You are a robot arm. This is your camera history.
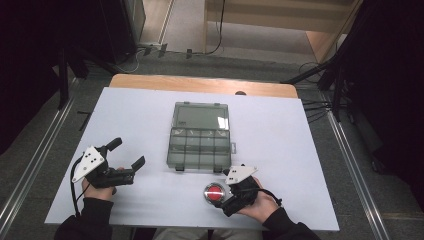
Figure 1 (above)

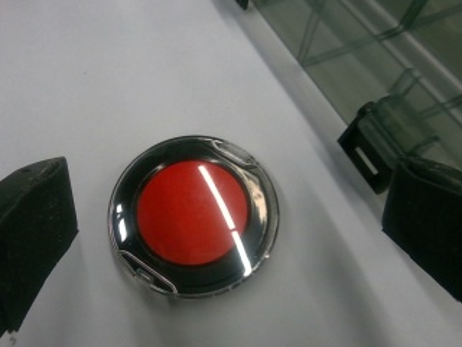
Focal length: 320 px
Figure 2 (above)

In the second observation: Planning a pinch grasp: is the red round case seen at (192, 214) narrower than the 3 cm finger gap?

Nope.

